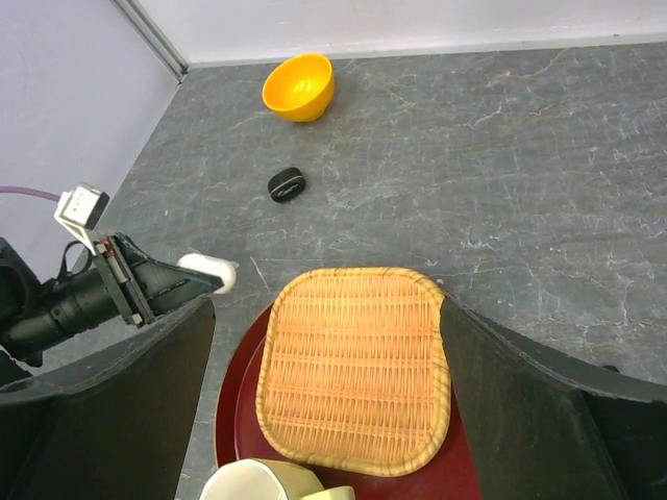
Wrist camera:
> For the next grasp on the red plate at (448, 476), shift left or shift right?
Right
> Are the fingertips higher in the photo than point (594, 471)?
Yes
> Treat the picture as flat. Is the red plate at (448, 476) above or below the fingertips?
Below
